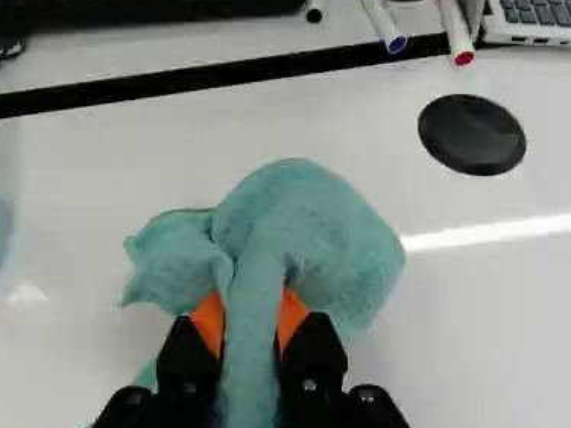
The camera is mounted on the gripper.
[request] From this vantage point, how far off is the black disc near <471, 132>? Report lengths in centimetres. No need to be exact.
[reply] Roughly 34 centimeters.
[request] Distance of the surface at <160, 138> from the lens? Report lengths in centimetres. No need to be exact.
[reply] Roughly 32 centimeters.
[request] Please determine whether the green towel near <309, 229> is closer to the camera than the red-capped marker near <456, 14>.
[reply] Yes.
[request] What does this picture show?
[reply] It shows a robot-style gripper with orange tips at a bunched-up blue-green cloth on a shiny white tabletop, with a black disc and some markers nearby.
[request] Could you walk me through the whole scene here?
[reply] A black gripper with orange fingertips is at the bottom of the view, with a crumpled teal cloth at its fingers on a glossy white surface. A round black disc sits to the right, and a black strip runs across the surface behind the cloth. Along the top edge there are some white pens or markers, a dark object on the left and part of a keyboard in the right corner.
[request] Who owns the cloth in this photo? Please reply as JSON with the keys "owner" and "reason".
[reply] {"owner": null, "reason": "The photo doesn't show who the cloth belongs to, so I can't tell."}
